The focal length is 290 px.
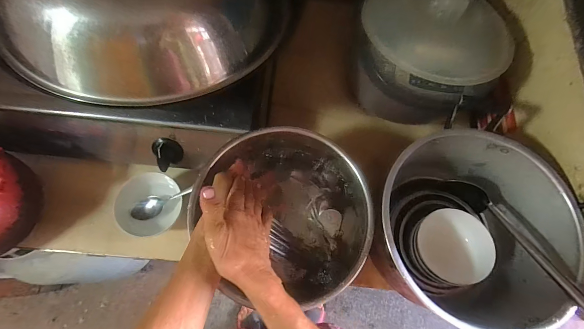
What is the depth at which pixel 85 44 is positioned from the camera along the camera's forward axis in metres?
0.396

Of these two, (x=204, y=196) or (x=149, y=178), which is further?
(x=149, y=178)

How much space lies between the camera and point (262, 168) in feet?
1.570

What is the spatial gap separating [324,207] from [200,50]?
31.4 centimetres

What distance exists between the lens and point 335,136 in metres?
0.621

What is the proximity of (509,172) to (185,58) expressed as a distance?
0.555 meters

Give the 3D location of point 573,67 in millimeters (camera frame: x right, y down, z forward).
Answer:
(441, -153, 452)

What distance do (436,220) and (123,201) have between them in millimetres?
542

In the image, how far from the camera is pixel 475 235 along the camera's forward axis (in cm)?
46.0

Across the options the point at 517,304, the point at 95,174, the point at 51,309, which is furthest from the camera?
the point at 51,309

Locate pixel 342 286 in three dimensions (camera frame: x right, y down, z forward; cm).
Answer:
(6.6, 15.8, 37.4)

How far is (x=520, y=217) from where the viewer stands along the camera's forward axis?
18.71 inches

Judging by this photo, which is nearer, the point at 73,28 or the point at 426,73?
the point at 73,28

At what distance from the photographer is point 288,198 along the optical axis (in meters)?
0.488

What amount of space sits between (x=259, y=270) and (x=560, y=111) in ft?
1.742

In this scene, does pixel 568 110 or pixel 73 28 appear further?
pixel 568 110

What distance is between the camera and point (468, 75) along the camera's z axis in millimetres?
438

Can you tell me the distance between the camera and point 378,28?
456mm

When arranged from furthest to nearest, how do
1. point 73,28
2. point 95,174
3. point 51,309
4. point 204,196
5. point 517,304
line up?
point 51,309 > point 95,174 > point 517,304 > point 73,28 > point 204,196

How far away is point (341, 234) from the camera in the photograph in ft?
1.555

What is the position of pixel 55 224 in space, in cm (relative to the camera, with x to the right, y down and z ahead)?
(-48.3, 12.2, 58.7)

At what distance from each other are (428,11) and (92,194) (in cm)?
76.2

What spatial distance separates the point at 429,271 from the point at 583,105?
1.102 ft
